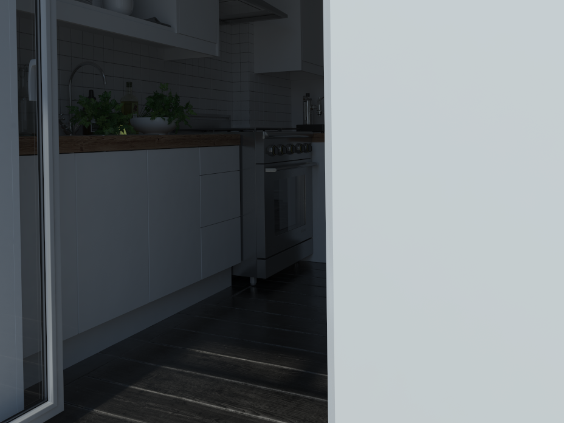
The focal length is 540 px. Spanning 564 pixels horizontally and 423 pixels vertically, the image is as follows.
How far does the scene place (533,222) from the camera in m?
0.39

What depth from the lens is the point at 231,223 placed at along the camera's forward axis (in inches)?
119

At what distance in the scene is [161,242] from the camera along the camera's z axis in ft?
8.12

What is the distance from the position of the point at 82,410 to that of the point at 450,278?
1697 mm

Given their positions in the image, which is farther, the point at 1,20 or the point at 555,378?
the point at 1,20

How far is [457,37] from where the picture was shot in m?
0.39

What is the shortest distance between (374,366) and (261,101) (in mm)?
3692

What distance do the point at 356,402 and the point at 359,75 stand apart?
27 cm

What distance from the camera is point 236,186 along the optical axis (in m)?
3.04

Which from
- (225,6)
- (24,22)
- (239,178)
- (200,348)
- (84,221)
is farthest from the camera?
(24,22)

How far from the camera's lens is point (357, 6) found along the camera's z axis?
0.42 m

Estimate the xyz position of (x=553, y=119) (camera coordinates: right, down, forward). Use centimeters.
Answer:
(19, -6, 37)

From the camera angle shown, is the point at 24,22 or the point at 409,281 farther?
the point at 24,22

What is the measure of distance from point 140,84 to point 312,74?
1768 millimetres

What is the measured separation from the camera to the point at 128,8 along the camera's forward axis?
237cm

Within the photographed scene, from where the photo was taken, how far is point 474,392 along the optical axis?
1.39 feet

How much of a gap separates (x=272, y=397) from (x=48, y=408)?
68 cm

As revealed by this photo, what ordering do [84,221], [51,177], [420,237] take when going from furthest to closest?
[84,221]
[51,177]
[420,237]

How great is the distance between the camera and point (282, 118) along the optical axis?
4.35m

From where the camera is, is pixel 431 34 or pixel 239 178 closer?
pixel 431 34

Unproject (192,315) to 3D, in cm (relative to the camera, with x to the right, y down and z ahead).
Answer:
(-44, 50, 270)

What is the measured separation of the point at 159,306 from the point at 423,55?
2.38 m

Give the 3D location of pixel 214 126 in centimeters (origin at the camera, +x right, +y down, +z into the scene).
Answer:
(-47, -59, 368)
